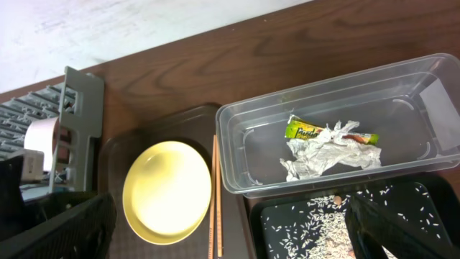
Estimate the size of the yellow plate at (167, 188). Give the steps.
Real size ≈ 18.6 cm
Edge pixels: (167, 142), (167, 244)
Apparent size = 244 - 142 = 102 px
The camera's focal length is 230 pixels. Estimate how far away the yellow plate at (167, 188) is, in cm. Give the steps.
Depth = focal length * real size / apparent size = 230 * 18.6 / 102 = 41.9 cm
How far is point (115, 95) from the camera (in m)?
0.57
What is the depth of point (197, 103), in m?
0.49
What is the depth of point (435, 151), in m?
0.34
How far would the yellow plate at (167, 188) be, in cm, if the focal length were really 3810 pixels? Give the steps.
Depth = focal length * real size / apparent size = 3810 * 18.6 / 102 = 694.8 cm
